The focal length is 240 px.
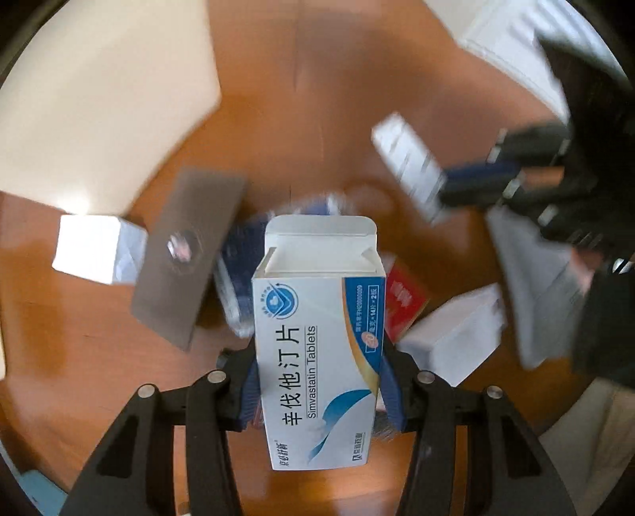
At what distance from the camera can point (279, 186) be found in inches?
8.41

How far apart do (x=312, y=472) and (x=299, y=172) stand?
321 millimetres

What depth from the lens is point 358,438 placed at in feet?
0.302

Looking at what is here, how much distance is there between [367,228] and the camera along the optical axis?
114 mm

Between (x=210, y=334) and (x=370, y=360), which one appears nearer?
(x=370, y=360)

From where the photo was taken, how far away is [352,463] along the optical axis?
0.092 m

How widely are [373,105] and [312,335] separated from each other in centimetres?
26.1

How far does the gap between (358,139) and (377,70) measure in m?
0.128

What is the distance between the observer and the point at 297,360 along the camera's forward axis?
89 millimetres

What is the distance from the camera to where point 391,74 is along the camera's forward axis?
235 millimetres

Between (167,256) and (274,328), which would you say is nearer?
(274,328)

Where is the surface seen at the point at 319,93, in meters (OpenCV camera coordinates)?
(0.004, -0.193, 0.222)

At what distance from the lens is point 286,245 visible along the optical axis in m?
0.107

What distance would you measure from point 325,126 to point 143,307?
234mm

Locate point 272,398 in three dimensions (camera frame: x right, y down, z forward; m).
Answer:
(-0.018, 0.055, 0.090)

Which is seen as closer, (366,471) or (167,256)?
(167,256)

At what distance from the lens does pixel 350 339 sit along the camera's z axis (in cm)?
9.1

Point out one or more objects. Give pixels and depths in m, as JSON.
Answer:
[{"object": "dark flat box", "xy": [187, 253], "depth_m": 0.149}, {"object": "floor", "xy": [326, 118], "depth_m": 0.221}, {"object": "Simvastatin tablet box", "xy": [320, 349], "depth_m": 0.090}, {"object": "red packet", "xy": [405, 302], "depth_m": 0.208}]
